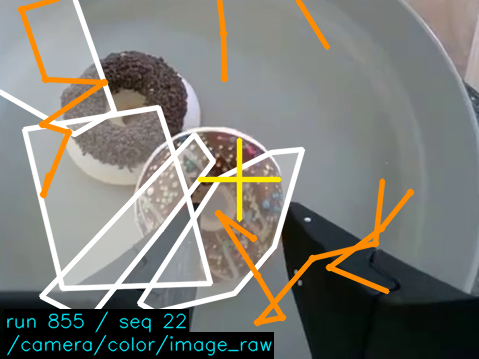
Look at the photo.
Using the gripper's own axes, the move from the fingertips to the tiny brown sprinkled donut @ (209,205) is 0.01 meters left, 0.00 meters up and 0.00 meters forward.
